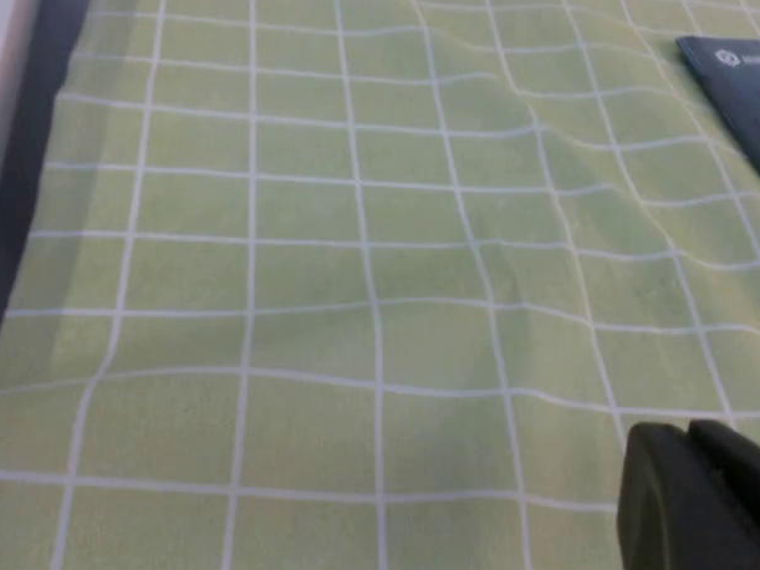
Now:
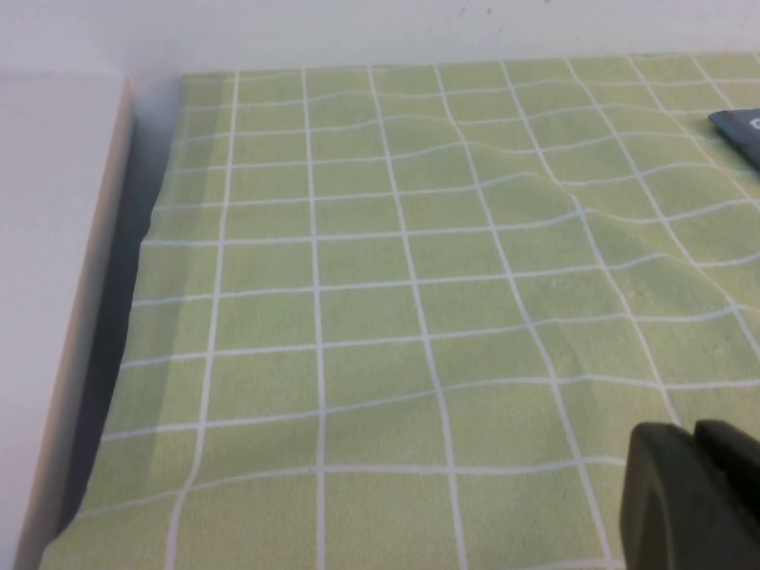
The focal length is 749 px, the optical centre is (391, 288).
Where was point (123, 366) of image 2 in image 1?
[32, 235]
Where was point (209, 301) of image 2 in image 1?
[131, 174]
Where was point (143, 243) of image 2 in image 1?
[59, 95]
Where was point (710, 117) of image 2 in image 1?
[677, 41]
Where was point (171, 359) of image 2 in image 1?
[85, 234]
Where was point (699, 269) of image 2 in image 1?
[644, 205]
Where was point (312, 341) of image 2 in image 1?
[244, 235]
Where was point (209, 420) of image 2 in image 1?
[126, 307]
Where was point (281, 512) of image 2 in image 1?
[199, 415]
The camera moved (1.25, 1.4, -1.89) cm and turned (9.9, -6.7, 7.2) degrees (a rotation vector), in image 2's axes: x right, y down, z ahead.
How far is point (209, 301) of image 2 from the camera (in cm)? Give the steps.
Same point in image 1: (131, 174)
Lens distortion: small
Corrected for the turn = (131, 174) rotated by (-9.9, 6.7, -7.2) degrees = (224, 332)
Disparity in y = 332 - 301 = 31 px
Pixels from centre = 332 - 288 = 44 px
Depth = (focal length × move down - pixels from centre × move ahead) / disparity = (749 × 1.4 - 44 × (-1.89)) / 31 = (1048.6 - (-83.16)) / 31 = 1131.76 / 31 = 36.5 cm
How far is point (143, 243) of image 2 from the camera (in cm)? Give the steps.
Same point in image 1: (59, 95)
Lens distortion: small
Corrected for the turn = (59, 95) rotated by (-9.9, 6.7, -7.2) degrees = (153, 268)
Disparity in y = 268 - 243 = 25 px
Pixels from centre = 268 - 288 = -20 px
Depth = (focal length × move down - pixels from centre × move ahead) / disparity = (749 × 1.4 - (-20) × (-1.89)) / 25 = (1048.6 - 37.8) / 25 = 1010.8 / 25 = 40.4 cm
